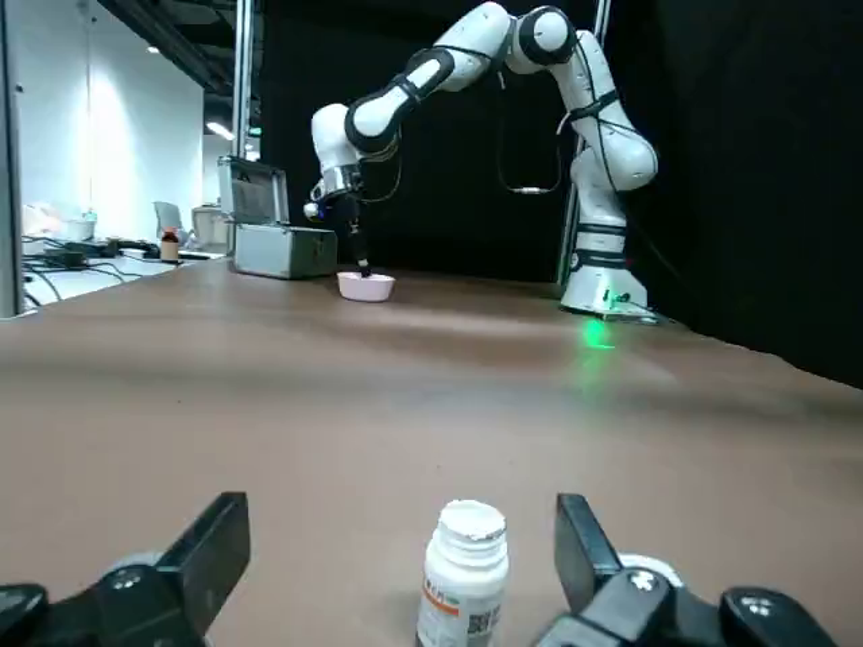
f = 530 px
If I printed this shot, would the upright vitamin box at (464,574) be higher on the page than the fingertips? nope
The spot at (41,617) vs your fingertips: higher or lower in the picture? lower
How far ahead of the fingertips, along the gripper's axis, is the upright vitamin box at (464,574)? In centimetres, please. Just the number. 3.7
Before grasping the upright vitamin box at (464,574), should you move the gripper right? yep
